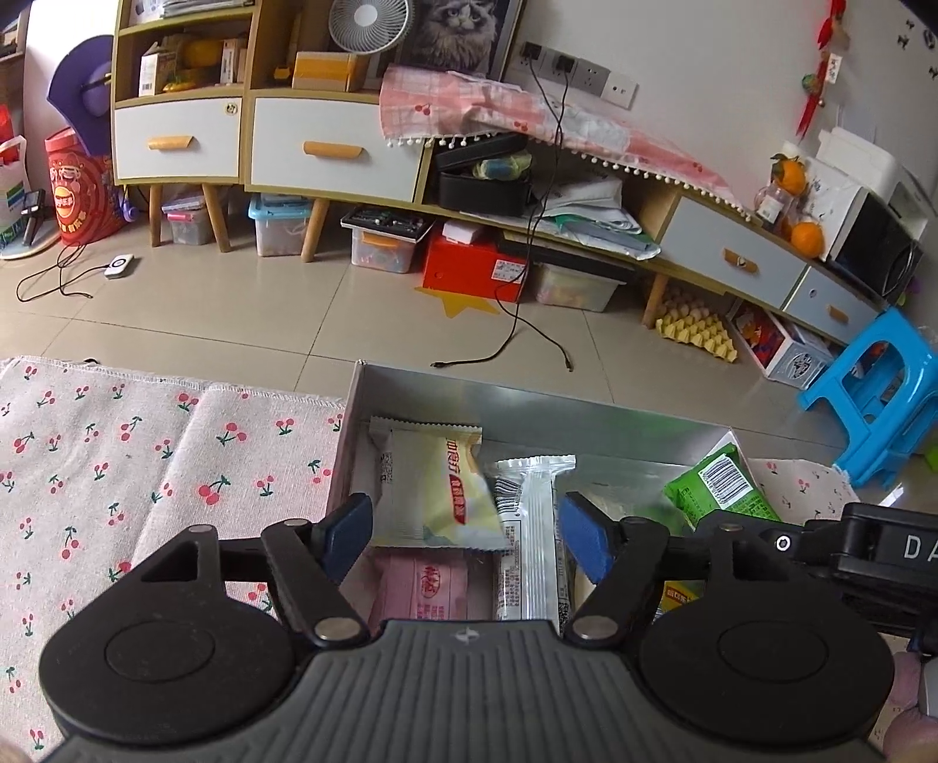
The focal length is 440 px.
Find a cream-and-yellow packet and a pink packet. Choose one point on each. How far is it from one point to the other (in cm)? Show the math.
Cream-and-yellow packet: at (434, 488), depth ≈ 20.0 cm
Pink packet: at (427, 587), depth ≈ 15.8 cm
Gap in the image plane ≈ 3.2 cm
Depth gap = 20.0 - 15.8 = 4.2 cm
Straight-line distance = √(gap in the image plane² + depth gap²) = √(3.2² + 4.2²) = 5.3 cm
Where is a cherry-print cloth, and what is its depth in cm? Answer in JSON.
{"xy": [146, 458], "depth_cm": 18.9}
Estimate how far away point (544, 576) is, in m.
0.168
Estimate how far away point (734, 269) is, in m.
0.894
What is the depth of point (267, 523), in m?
0.187
